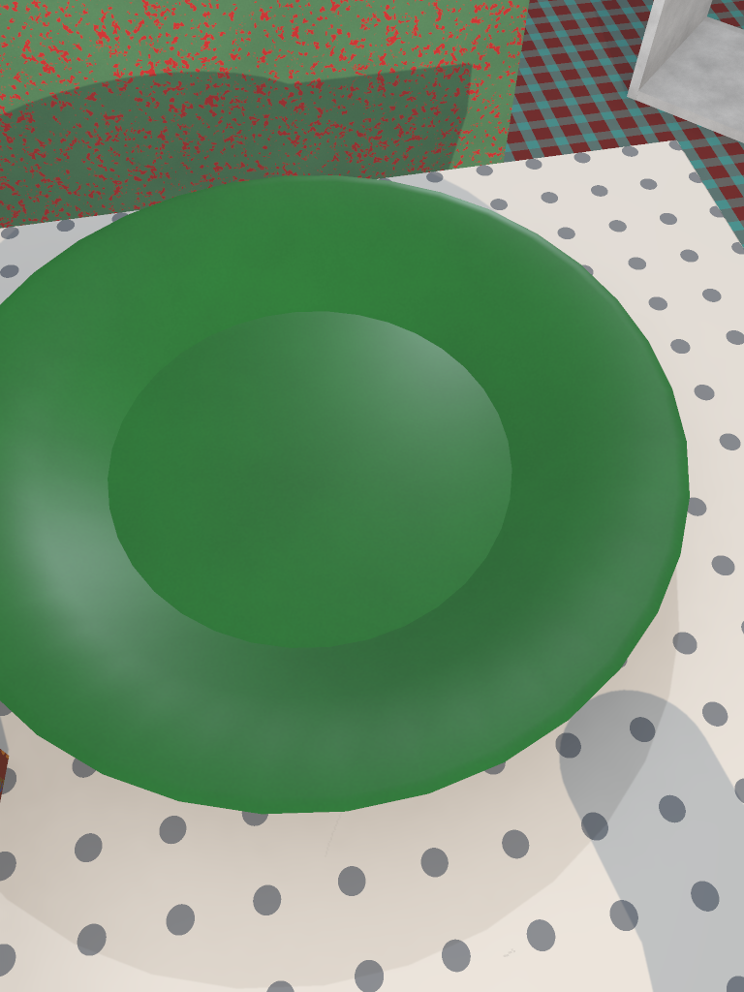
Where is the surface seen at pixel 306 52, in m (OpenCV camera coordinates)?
(-0.033, -0.224, 0.438)

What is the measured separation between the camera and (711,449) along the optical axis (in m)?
0.233

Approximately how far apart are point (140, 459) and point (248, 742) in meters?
0.085

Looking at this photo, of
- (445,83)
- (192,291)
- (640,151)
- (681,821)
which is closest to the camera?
(681,821)

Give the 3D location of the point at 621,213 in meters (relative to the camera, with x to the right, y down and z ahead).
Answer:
(0.081, -0.092, 0.282)

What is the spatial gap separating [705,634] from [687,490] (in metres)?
0.034

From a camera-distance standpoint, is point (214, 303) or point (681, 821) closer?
point (681, 821)

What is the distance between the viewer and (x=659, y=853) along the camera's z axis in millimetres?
179

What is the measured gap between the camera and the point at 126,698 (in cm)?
18.0

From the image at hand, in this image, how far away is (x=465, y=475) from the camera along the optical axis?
0.223 metres

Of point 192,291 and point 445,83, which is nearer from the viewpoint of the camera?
point 192,291

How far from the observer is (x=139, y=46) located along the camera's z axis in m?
0.419

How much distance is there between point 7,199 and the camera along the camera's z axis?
0.473 metres

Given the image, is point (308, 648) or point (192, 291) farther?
point (192, 291)

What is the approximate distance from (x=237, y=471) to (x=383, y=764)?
87 mm

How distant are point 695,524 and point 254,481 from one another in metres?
0.113

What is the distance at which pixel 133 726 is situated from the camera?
17.6cm

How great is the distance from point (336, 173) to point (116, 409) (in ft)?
1.051

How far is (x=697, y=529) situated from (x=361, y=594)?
0.287 feet

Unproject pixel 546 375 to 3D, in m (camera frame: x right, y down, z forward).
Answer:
(0.047, -0.032, 0.233)

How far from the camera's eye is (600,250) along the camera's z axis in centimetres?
27.3

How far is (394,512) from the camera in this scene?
217 millimetres

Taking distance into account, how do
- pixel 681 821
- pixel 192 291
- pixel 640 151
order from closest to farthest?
pixel 681 821, pixel 192 291, pixel 640 151
